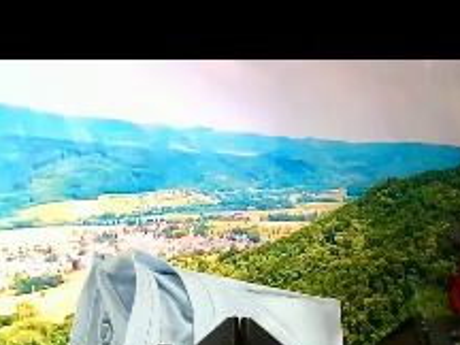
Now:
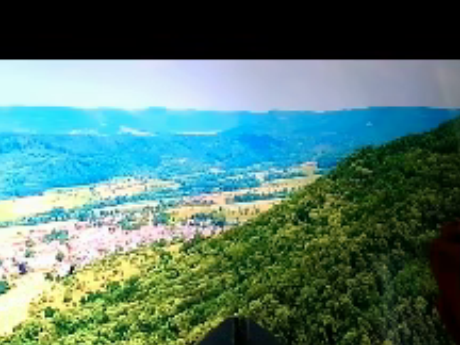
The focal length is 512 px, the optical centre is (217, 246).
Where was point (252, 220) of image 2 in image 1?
[283, 238]
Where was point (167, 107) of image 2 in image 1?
[213, 127]
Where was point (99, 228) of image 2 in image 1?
[144, 234]
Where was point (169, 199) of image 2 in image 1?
[209, 212]
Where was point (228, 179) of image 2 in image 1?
[264, 199]
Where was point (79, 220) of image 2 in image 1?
[128, 225]
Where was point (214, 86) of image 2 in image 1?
[256, 110]
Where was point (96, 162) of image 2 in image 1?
[146, 173]
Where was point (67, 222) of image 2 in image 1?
[116, 226]
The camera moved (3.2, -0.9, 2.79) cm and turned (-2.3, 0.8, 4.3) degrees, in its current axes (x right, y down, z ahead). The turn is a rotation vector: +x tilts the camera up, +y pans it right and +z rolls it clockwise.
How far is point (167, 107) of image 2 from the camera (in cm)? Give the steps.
Match in image 1: (213, 127)
Lens distortion: small
Without the rotation = (213, 127) rotated by (2.3, -0.8, -4.3) degrees = (196, 106)
Disparity in x = 196 − 167 = 29 px
Pixels from centre = 196 − 217 = -21 px
Depth = (focal length × move right − pixels from centre × move ahead) ÷ disparity = (512 × 3.2 − (-21) × 2.79) ÷ 29 = (1638.4 − (-58.59)) ÷ 29 = 1696.99 ÷ 29 = 58.5 cm
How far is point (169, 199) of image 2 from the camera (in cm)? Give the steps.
Match in image 1: (209, 212)
Lens distortion: small
Without the rotation = (209, 212) rotated by (2.3, -0.8, -4.3) degrees = (199, 192)
Disparity in x = 199 − 169 = 30 px
Pixels from centre = 199 − 217 = -18 px
Depth = (focal length × move right − pixels from centre × move ahead) ÷ disparity = (512 × 3.2 − (-18) × 2.79) ÷ 30 = (1638.4 − (-50.22)) ÷ 30 = 1688.62 ÷ 30 = 56.3 cm
